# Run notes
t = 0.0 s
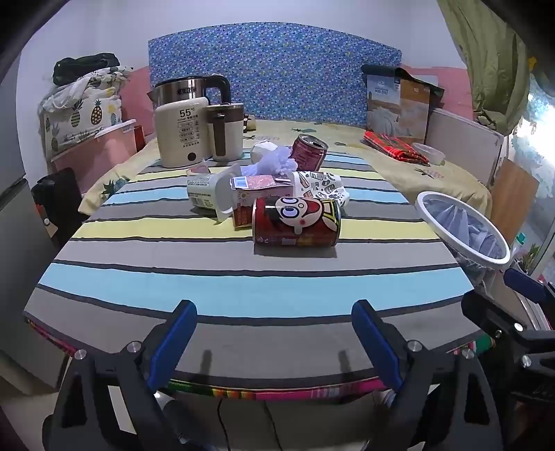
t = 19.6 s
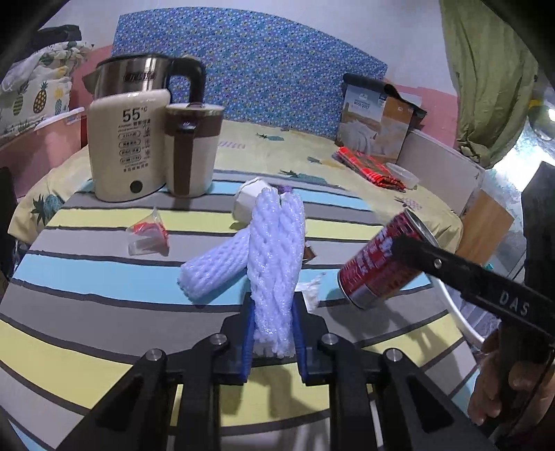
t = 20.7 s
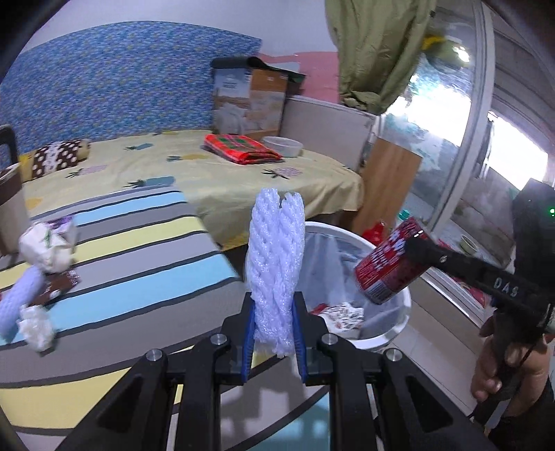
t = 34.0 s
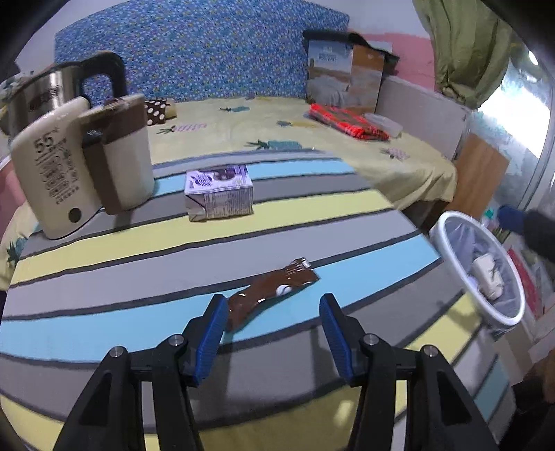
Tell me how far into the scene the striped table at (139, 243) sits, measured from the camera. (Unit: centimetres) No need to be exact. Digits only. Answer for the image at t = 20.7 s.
25
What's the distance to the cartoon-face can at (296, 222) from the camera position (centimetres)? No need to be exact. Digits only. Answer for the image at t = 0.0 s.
19
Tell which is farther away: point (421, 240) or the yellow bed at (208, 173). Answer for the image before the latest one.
yellow bed at (208, 173)
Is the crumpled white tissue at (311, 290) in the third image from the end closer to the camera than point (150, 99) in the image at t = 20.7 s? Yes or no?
Yes
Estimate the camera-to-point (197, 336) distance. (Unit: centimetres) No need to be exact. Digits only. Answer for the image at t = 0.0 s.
14
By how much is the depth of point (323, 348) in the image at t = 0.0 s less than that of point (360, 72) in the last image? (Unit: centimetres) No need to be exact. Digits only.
66
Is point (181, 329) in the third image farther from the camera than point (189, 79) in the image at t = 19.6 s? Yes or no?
No
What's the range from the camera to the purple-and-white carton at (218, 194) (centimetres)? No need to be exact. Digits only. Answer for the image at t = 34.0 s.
20
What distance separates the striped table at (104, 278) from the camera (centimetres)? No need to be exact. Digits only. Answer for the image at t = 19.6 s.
15
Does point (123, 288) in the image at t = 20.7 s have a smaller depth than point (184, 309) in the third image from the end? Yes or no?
No
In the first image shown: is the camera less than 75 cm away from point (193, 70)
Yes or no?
No
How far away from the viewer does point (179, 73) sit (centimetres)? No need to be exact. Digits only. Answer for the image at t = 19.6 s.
23
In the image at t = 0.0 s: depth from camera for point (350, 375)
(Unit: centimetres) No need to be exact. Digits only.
12
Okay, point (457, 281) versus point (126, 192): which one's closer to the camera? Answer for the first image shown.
point (457, 281)
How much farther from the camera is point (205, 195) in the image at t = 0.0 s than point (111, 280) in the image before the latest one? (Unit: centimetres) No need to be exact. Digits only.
6
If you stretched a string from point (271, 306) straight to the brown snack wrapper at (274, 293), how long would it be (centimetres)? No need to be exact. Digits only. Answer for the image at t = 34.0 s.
1
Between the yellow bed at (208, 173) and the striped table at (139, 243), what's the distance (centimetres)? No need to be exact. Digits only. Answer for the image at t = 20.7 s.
48
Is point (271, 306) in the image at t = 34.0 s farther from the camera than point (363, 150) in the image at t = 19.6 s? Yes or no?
No
